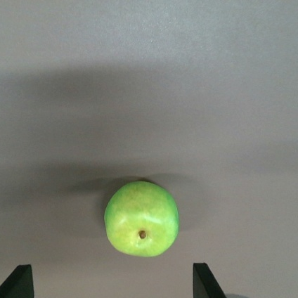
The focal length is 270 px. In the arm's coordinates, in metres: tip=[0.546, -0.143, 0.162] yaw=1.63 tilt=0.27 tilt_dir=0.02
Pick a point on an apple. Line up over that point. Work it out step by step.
Apple: pixel (141, 219)
Going straight down, the gripper lands at: (121, 167)
Offset right in the picture ~ 0.021 m
Offset up in the picture ~ -0.031 m
Picture right, in the arm's axes = (cos(yaw), sin(yaw)) = (cos(1.63), sin(1.63)) = (-0.059, 0.998)
Picture up, in the arm's axes = (-sin(yaw), cos(yaw)) = (-0.998, -0.059)
Move = offset right * picture right + offset up * picture up = 0.021 * (-0.059, 0.998) + (-0.031) * (-0.998, -0.059) = (0.030, 0.023) m
Target = tip + move = (0.546, -0.143) + (0.030, 0.023) = (0.576, -0.120) m
Distance to move = sqrt(0.030**2 + 0.023**2) = 0.038 m
Lined up already (within 0.02 m)? 0.038 >= 0.02, so no
